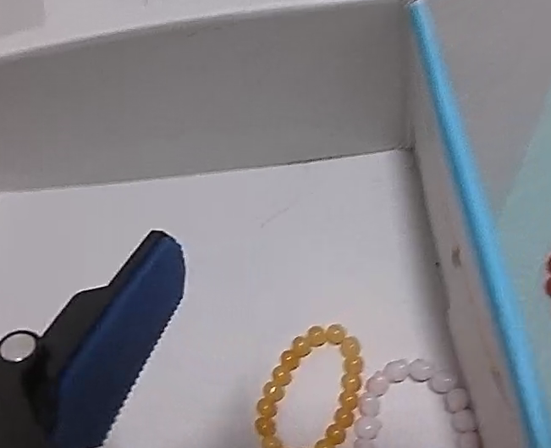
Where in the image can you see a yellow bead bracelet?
(311, 398)

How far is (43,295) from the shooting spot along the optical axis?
1.072 feet

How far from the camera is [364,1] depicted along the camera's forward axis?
230 mm

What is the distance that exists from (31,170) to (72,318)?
30.4 cm

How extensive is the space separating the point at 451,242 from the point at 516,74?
19.5 cm

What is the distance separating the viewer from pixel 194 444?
0.864 ft

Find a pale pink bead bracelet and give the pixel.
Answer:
(417,434)

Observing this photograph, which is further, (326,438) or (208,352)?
(208,352)

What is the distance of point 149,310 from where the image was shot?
0.105m

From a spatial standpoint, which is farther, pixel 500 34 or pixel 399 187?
pixel 500 34

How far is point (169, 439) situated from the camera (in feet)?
0.878

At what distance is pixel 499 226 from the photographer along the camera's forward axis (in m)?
0.284

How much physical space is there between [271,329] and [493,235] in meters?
0.155

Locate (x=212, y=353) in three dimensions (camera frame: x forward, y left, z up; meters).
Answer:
(0.287, 0.037, -0.073)

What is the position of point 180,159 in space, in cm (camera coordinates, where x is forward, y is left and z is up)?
(33.5, 6.2, 3.9)

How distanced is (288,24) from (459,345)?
0.182m

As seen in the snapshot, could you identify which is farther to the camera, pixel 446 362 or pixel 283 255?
pixel 283 255

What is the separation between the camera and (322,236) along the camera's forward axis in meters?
0.308

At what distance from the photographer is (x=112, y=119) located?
306mm

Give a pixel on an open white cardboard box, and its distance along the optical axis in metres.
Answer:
(180, 85), 0.281 metres
